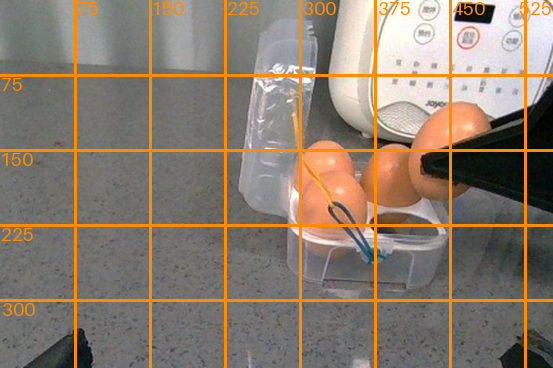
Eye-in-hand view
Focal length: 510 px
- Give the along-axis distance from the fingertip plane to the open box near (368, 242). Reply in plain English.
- 179mm ahead.
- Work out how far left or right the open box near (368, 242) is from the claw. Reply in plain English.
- Should be 59mm to the right.
